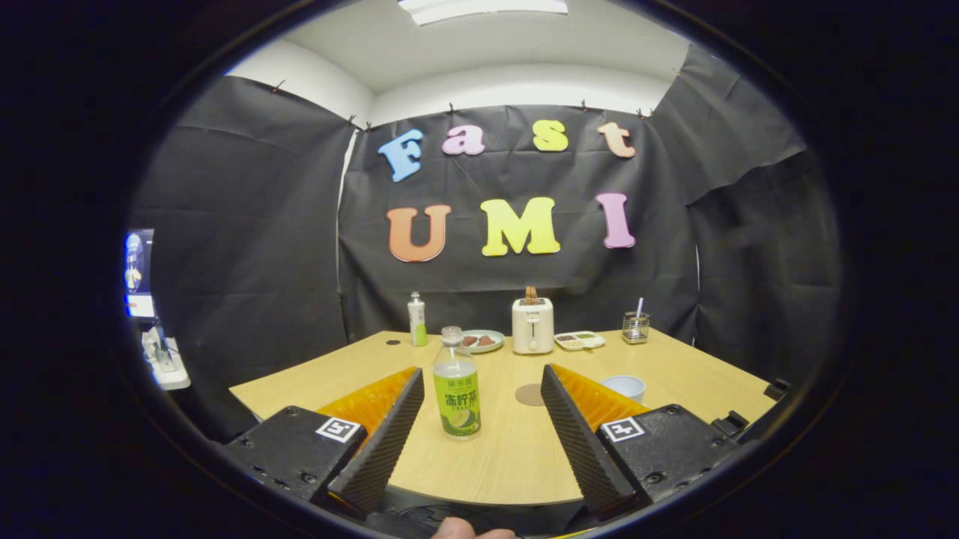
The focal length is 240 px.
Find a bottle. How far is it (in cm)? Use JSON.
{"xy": [454, 364], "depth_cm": 28.1}
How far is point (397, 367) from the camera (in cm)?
56.4
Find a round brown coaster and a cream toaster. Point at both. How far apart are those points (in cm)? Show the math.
Round brown coaster: at (527, 394), depth ≈ 42.3 cm
Cream toaster: at (530, 309), depth ≈ 67.0 cm
Difference in the image plane ≈ 16.7 cm
Depth difference = 67.0 - 42.3 = 24.7 cm
Straight-line distance = √(difference in the image plane² + depth difference²) = √(16.7² + 24.7²) = 29.8 cm
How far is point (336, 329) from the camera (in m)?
0.939
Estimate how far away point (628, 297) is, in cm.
94.2
